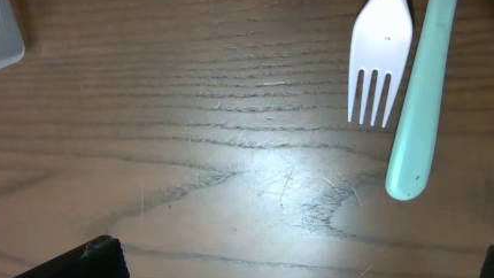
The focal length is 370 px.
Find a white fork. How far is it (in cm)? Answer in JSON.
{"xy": [384, 23], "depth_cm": 15.7}
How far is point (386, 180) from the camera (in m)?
0.18
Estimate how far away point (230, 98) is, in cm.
18.4
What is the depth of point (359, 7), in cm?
16.1
